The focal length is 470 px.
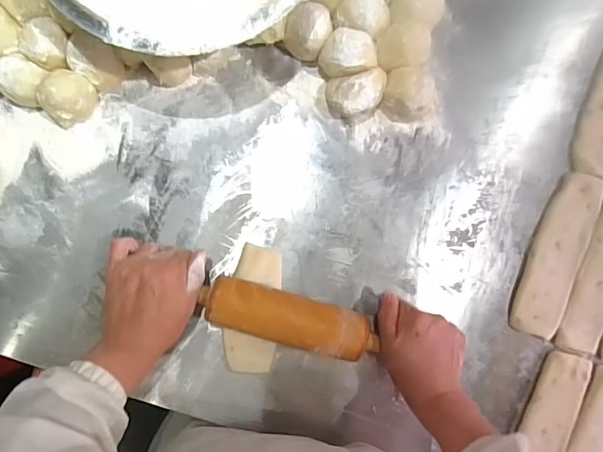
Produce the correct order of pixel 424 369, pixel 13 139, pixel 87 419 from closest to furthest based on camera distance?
pixel 87 419, pixel 424 369, pixel 13 139

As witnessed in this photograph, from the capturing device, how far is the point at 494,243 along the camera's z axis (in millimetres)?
547

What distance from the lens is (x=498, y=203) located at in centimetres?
54.7

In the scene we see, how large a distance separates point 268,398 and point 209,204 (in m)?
0.23

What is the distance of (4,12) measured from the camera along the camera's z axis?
474 mm

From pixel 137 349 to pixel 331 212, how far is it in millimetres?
254

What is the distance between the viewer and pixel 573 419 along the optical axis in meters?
0.54

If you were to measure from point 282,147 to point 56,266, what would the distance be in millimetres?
288

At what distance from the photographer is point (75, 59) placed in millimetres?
479

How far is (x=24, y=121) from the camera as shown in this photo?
20.35 inches

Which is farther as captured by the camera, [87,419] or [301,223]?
[301,223]

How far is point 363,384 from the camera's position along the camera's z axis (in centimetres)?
52.5

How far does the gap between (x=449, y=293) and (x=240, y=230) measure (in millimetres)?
251

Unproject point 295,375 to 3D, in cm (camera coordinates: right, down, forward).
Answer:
(-0.7, 17.0, 51.9)

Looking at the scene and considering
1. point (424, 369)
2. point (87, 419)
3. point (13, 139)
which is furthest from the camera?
point (13, 139)

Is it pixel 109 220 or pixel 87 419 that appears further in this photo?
pixel 109 220

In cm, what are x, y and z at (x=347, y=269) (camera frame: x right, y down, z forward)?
(5.2, 5.0, 53.2)

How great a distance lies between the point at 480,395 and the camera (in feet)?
1.76

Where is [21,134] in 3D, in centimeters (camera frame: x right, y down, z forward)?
(-31.3, -10.1, 51.4)

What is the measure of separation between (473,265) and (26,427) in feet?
1.53

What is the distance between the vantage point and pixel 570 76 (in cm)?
56.2

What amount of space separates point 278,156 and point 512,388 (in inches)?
14.92
